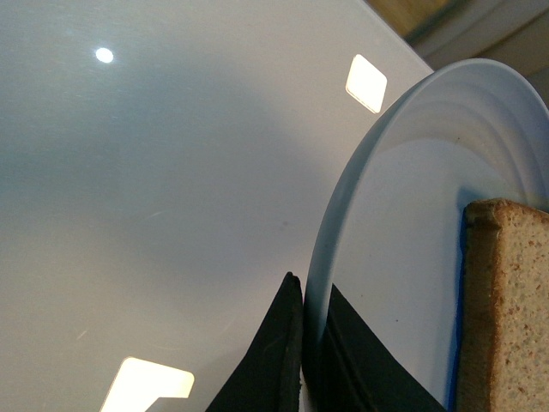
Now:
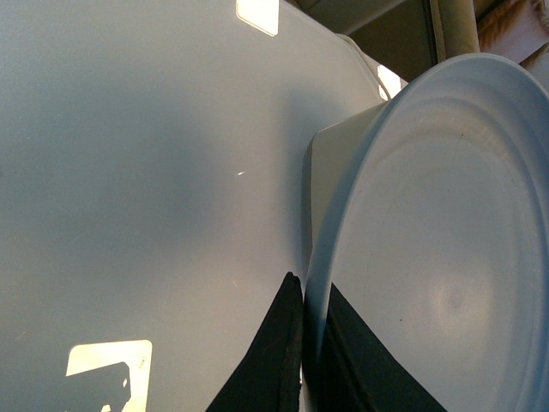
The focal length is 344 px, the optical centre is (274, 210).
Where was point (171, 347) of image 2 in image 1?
out of view
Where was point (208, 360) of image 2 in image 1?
out of view
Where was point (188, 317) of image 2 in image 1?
hidden
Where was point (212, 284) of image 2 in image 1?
hidden
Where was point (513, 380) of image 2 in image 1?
out of view
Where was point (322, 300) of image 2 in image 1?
on the gripper
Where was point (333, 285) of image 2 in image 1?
on the gripper
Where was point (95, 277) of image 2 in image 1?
hidden
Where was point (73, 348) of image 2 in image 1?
hidden
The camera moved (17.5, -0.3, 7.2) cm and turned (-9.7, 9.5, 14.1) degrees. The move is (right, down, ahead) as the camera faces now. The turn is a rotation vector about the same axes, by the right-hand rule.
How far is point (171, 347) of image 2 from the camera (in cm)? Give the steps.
Same point in image 1: out of view, so can't triangulate
Estimated depth ~ 33.4 cm
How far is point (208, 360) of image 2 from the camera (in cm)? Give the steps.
Same point in image 1: out of view, so can't triangulate
Estimated depth ~ 35.4 cm
